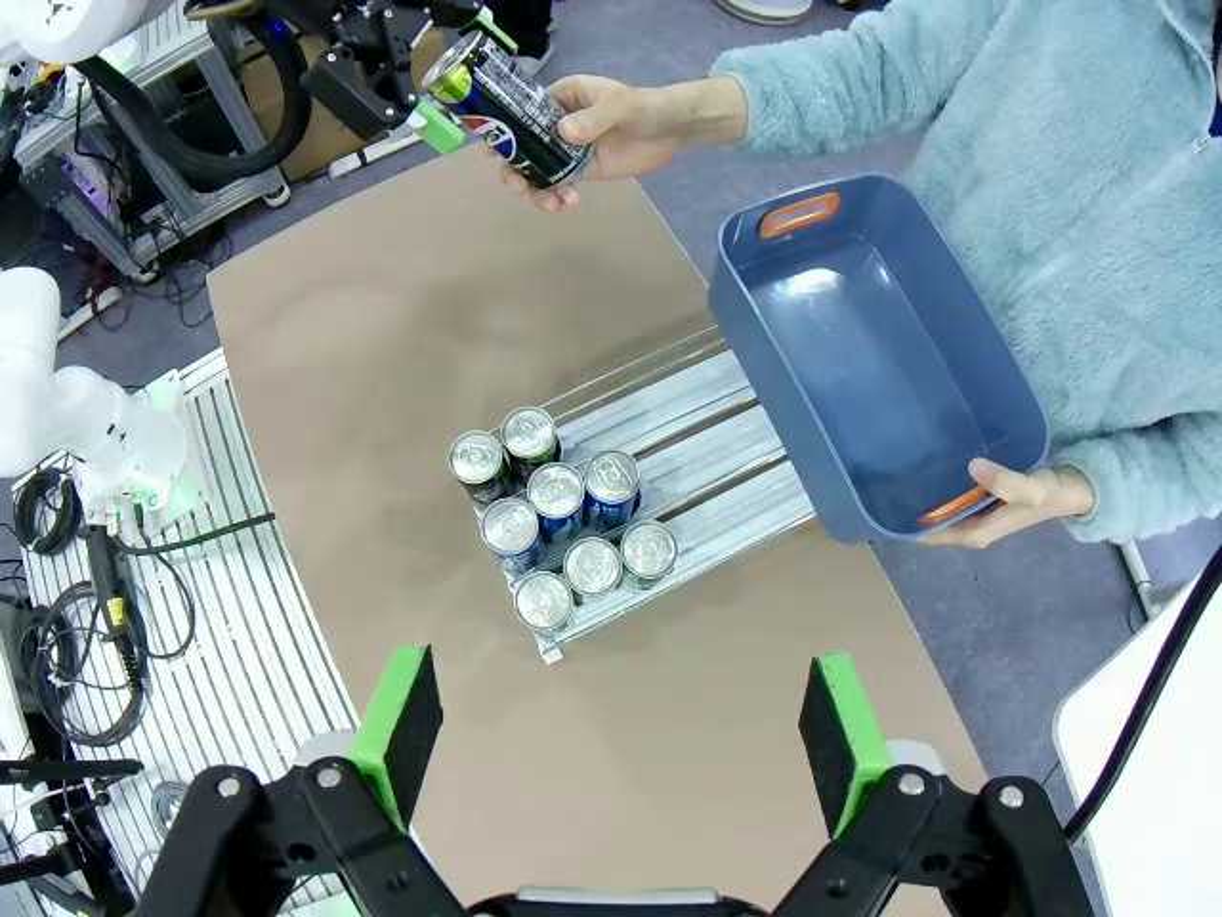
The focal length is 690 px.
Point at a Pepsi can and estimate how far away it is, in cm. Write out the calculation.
Location: (613, 478)
Edges: (587, 493), (639, 487)
Span in the image = √((639 - 587)² + (493 - 487)²) = 52 px
True span ≈ 4.6 cm
Distance = focal length × true span / span in the image = 690 × 4.6 / 52 = 61.0 cm
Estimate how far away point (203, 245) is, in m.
1.845
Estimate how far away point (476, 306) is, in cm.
82.2
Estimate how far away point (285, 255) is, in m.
0.839
